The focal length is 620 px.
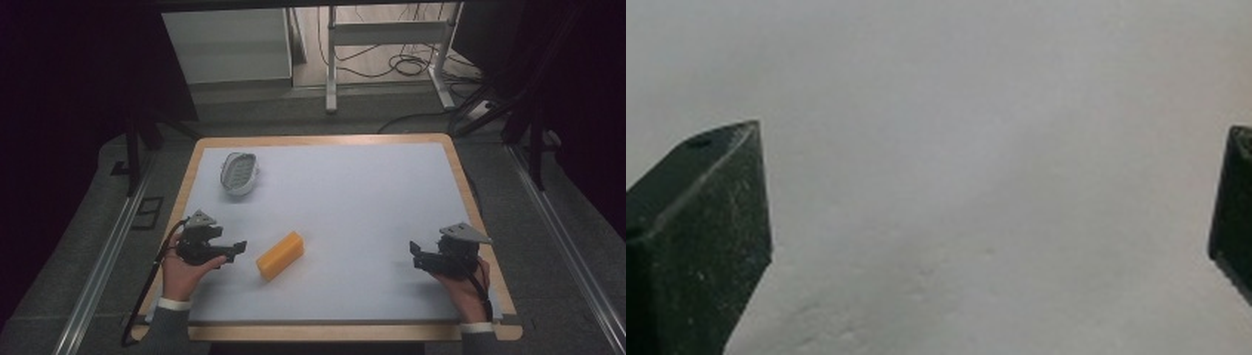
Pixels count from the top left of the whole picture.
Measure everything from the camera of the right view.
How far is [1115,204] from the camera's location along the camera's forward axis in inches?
6.22

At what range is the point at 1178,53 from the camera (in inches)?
7.22

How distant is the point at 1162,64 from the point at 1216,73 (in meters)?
0.02

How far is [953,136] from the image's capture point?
0.530ft

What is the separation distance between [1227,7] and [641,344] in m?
0.19

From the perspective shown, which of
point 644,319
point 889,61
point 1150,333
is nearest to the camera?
point 644,319

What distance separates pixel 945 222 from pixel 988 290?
19 mm

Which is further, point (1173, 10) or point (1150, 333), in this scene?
point (1173, 10)

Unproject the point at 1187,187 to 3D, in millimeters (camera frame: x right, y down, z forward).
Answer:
(66, 3, 163)

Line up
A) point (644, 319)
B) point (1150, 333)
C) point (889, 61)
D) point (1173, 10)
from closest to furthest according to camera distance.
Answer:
point (644, 319), point (1150, 333), point (889, 61), point (1173, 10)

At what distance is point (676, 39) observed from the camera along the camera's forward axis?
16.5 cm

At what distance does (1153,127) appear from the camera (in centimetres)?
17.0

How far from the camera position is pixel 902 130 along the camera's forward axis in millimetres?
160

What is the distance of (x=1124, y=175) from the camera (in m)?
0.16

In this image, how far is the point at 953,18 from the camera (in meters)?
0.18

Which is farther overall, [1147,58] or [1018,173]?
[1147,58]

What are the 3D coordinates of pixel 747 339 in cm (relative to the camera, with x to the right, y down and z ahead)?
(-4.1, 3.5, 13.3)

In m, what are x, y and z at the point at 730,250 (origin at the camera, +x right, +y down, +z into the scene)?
(-0.031, 0.011, 0.092)

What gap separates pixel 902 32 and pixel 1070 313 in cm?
8.8

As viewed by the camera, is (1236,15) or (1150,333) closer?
(1150,333)

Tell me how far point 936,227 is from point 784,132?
0.04 meters

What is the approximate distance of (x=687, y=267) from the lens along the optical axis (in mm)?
79

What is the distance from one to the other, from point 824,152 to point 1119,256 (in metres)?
0.08
